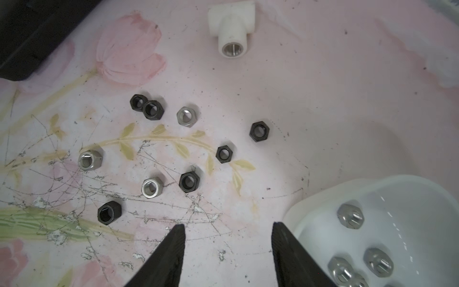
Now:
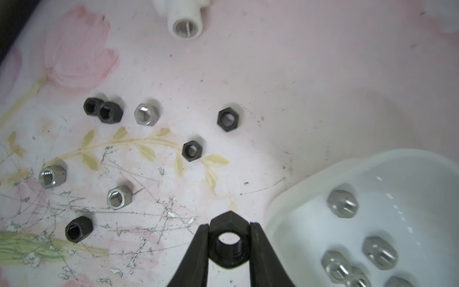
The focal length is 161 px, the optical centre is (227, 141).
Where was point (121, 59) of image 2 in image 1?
[167, 65]
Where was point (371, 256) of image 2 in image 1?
[372, 264]
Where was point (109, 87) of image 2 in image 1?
[153, 87]
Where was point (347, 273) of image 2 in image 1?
[351, 277]
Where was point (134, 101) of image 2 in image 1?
[175, 103]
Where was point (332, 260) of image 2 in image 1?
[338, 264]
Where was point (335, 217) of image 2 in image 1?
[343, 227]
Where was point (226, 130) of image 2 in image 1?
[257, 140]
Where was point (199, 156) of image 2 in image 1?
[230, 160]
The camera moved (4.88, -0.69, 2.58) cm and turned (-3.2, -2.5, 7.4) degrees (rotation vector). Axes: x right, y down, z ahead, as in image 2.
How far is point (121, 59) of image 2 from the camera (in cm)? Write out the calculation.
Match in image 1: (167, 65)
Lens distortion: small, but non-square pixels can throw off triangulation
Estimated depth ≈ 21.5 cm
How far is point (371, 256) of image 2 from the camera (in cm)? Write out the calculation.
Match in image 1: (372, 264)
Lens distortion: small, but non-square pixels can throw off triangulation
Estimated depth ≈ 16.9 cm
